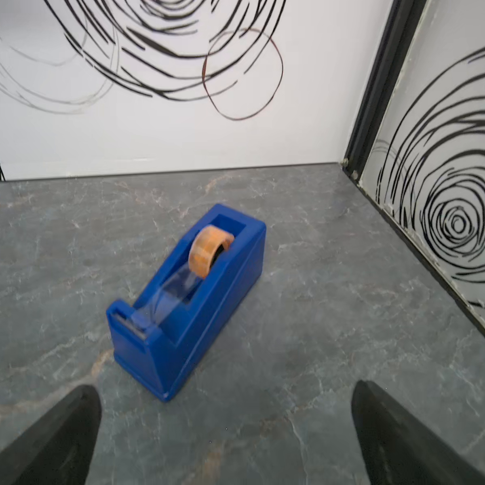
For alignment with the blue tape dispenser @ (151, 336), what lateral step should the arm take? Spell it out.
left by two inches
Suppose you drive the end effector forward by 5 inches. Would you still come up short of the blue tape dispenser? Write 1 for yes and 0 for no.
0
